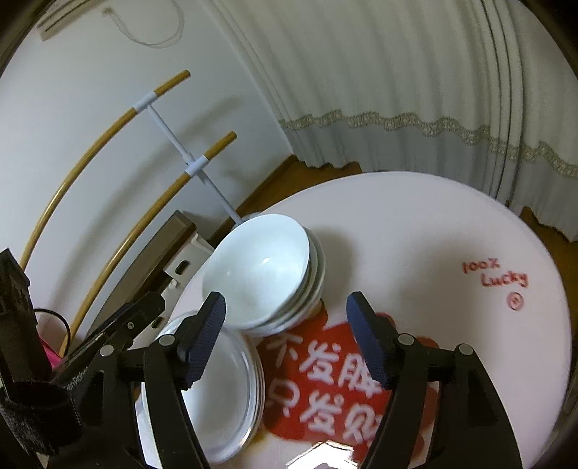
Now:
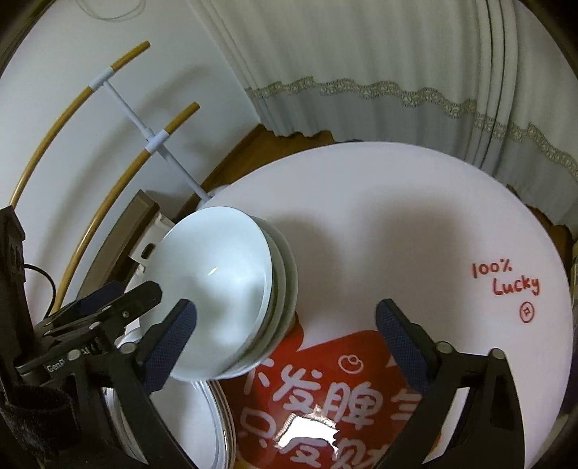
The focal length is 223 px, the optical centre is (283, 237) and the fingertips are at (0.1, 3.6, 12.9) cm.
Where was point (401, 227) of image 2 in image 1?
[414, 237]
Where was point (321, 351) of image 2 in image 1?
[341, 328]
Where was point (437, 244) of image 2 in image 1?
[440, 249]
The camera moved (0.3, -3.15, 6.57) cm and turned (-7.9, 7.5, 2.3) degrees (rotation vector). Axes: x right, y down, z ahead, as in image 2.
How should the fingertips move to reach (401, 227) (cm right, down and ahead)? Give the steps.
Same point in image 1: (414, 237)
Lens distortion: too large to triangulate
Depth by eye ≈ 19.2 cm
Right of the camera ≈ 11.3 cm
Down from the camera ≈ -1.0 cm
From the fingertips = (right, down, depth) − fingertips = (11.3, -1.0, 19.2) − (0.1, 3.6, 12.9) = (11.2, -4.6, 6.3) cm
Between the fingers? no
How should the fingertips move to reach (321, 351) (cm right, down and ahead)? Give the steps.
Same point in image 1: (341, 328)
Lens distortion: significant, but it mostly cancels in the depth
Corrected for the turn = (341, 328) rotated by (7.9, -7.5, -2.3) degrees = (312, 290)
Parallax in y = 290 − 351 = -61 px
Pixels from centre = 290 − 237 = 53 px
Depth = (focal length × move down − pixels from centre × move ahead) / parallax = (223 × (-3.15) − 53 × 6.57) / (-61) = (-702.45 − 348.21) / (-61) = -1050.66 / (-61) = 17.2 cm
Right of the camera ≈ 3.3 cm
Down from the camera ≈ 9.7 cm
From the fingertips = (right, down, depth) − fingertips = (3.3, 9.7, 17.2) − (0.1, 3.6, 12.9) = (3.2, 6.1, 4.3) cm
Between the fingers? no
